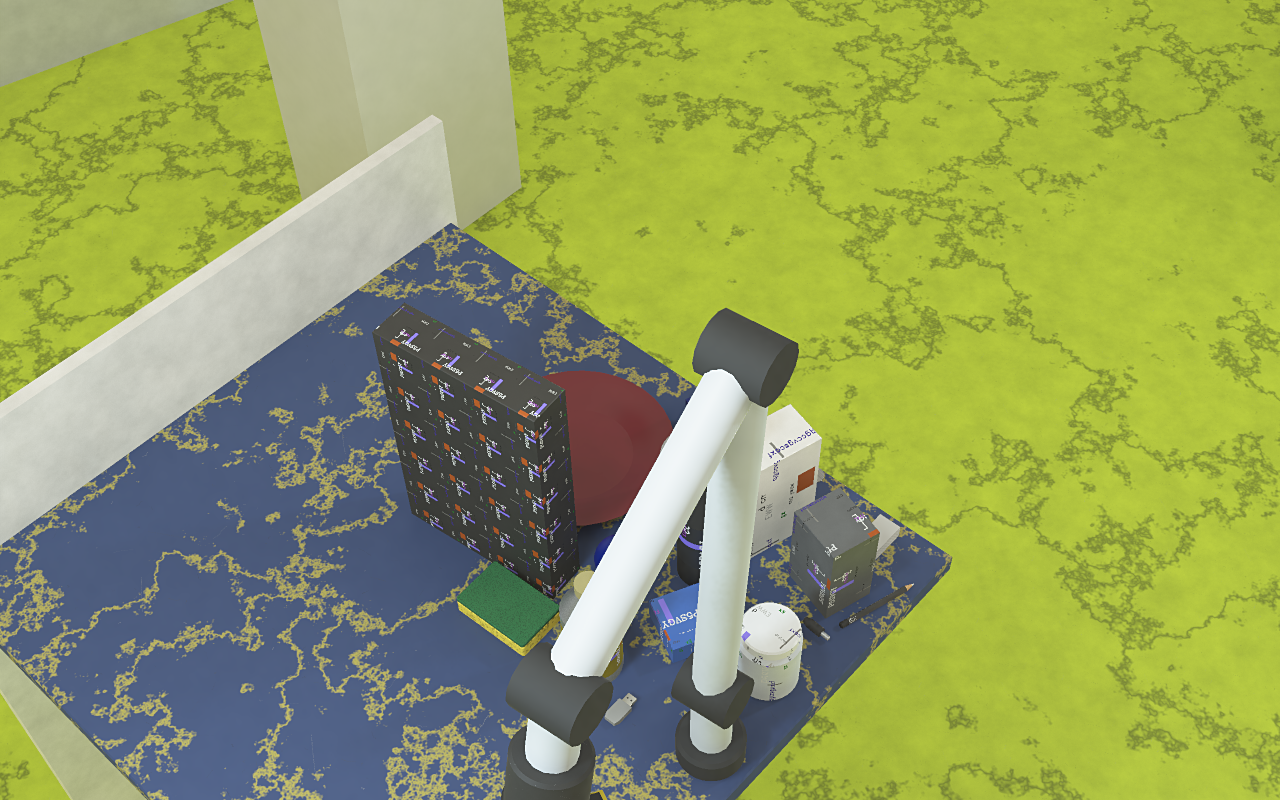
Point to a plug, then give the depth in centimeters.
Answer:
[815, 628], 175.6 centimeters

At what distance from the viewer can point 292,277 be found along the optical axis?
200.9 centimetres

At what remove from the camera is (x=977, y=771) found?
2.538m

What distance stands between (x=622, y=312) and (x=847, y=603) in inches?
59.23

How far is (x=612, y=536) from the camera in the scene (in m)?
1.792

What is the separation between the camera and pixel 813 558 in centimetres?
173.1

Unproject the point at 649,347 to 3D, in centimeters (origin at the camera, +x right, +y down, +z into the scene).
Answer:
(1.9, -10.5, 314.0)

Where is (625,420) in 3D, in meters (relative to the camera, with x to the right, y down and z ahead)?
(-0.018, 0.026, 1.959)

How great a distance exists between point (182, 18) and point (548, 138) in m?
1.027

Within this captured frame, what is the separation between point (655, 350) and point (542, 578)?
139.6 centimetres

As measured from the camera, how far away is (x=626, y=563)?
1.204m

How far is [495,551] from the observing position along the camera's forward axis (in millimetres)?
1807

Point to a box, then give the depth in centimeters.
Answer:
(481,447), 165.6 centimeters

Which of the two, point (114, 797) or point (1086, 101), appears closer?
point (114, 797)

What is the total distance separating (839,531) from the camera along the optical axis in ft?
5.590

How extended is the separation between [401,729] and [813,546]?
1.602ft

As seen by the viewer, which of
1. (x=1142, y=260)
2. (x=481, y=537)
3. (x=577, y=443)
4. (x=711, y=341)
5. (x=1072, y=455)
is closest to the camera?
(x=711, y=341)

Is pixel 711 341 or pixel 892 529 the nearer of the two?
pixel 711 341

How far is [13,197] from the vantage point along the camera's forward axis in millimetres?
3457
